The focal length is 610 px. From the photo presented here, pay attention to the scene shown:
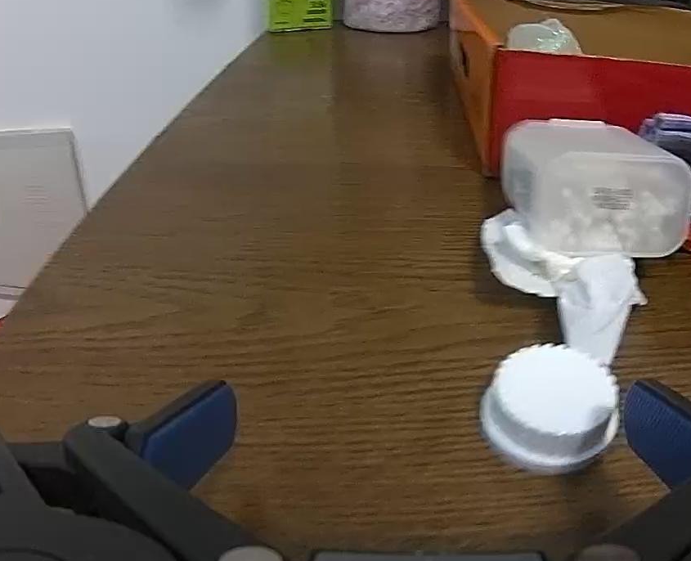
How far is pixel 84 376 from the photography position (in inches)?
8.06

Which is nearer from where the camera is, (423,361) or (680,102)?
(423,361)

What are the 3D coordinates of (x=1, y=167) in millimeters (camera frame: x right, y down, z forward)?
(-595, -178, 913)

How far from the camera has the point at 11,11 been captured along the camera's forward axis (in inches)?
30.33

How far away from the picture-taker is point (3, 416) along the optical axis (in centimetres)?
18.7

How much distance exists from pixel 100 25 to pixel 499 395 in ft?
2.712

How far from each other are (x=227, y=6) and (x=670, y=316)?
71.0 centimetres

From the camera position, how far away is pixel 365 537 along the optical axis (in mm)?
151

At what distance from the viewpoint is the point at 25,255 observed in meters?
1.007

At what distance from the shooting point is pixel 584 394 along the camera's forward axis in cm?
16.6

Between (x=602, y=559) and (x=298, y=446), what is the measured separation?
5.03 inches

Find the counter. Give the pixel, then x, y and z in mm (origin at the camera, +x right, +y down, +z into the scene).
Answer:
(289, 210), at (-28, -34, 299)

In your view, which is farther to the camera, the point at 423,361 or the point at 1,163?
the point at 1,163

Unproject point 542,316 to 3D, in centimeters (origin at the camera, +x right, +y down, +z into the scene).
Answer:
(7.4, 1.4, 22.2)

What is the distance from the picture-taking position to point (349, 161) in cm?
34.6

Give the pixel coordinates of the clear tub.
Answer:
[601,197]

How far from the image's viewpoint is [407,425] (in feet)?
0.600

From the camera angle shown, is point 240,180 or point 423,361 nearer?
point 423,361

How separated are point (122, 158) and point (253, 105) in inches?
21.18
